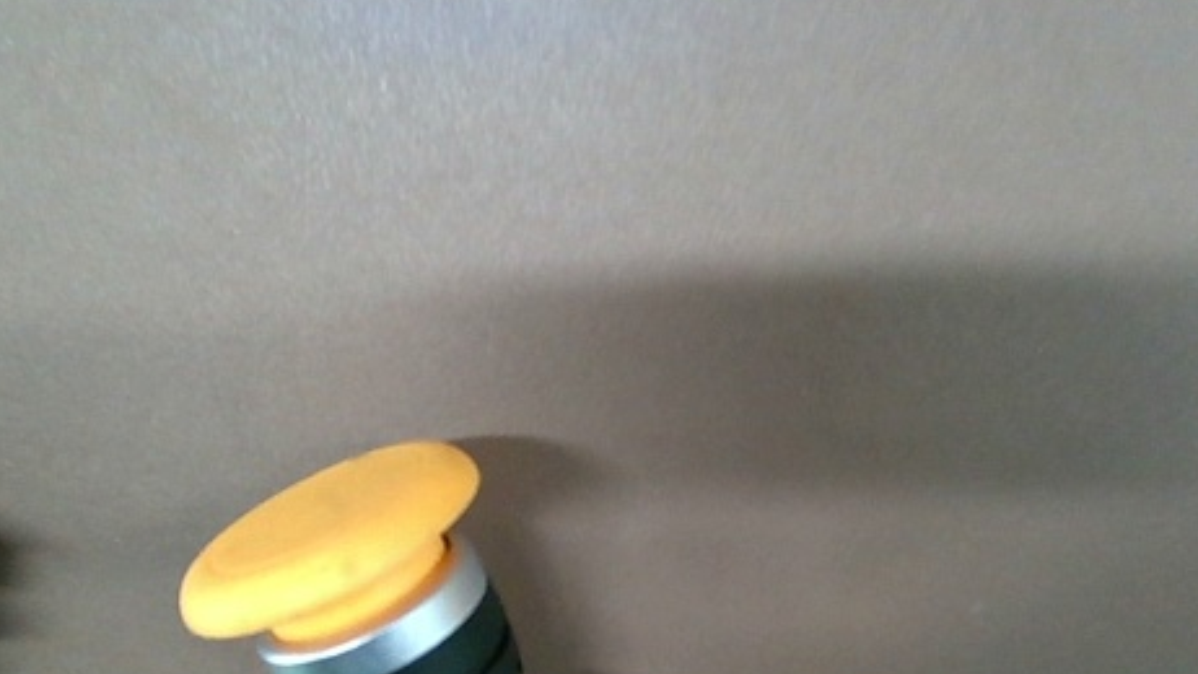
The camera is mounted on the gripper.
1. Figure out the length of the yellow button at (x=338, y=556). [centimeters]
3.8 centimetres.
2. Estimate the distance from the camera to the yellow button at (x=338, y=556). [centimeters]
11.4 centimetres.
